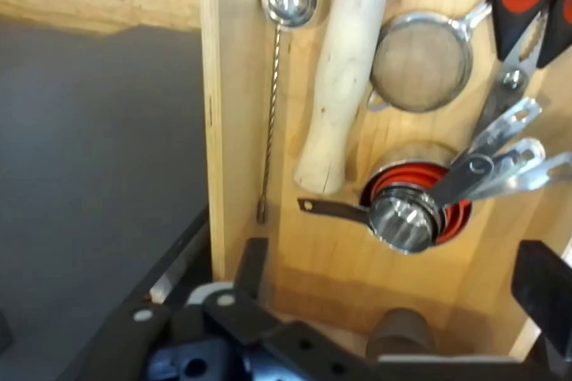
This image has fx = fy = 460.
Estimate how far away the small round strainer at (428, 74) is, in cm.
33.5
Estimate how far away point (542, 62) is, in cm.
32.0
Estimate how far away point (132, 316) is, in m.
0.10
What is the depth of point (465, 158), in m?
0.34
